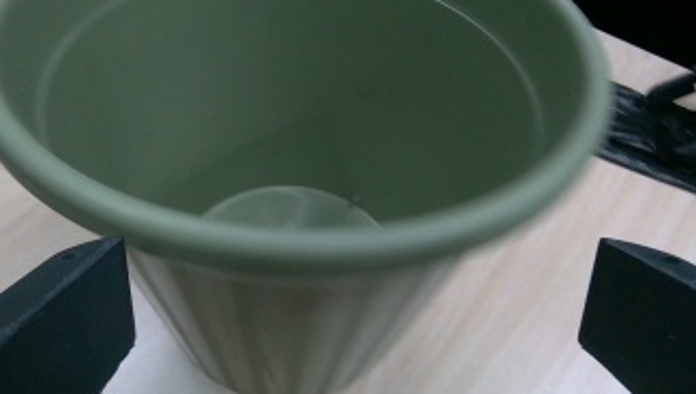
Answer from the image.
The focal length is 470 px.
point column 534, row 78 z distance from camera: 21.3 cm.
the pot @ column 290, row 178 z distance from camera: 33.9 cm.
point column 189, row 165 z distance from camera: 29.0 cm.
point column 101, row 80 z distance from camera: 21.5 cm.
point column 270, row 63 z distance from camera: 28.6 cm.
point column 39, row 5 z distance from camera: 17.9 cm.
